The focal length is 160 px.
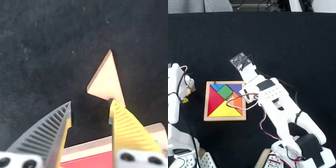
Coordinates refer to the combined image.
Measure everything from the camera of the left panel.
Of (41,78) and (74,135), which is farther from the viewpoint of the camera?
(74,135)

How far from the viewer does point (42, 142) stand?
8.6 centimetres

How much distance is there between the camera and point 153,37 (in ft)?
0.34

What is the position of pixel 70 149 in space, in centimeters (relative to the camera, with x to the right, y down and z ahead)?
(-1.3, 6.5, 15.9)

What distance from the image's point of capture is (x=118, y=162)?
0.07 metres

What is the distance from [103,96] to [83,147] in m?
0.06

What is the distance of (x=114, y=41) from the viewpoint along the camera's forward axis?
4.18 inches

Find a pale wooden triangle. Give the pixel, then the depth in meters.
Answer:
[106, 80], 0.120 meters

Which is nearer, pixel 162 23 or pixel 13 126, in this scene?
pixel 162 23

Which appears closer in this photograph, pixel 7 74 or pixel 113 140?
pixel 113 140

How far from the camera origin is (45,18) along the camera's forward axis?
100 mm

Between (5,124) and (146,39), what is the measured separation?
13.7cm

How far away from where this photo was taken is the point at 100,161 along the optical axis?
0.16 metres

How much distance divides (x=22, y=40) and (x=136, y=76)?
0.08 meters

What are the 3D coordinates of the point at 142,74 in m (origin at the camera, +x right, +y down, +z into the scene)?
(0.043, -0.007, 0.118)

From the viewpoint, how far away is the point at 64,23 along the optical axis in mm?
101

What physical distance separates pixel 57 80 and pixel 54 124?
0.04m

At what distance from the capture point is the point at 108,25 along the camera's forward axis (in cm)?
10.1
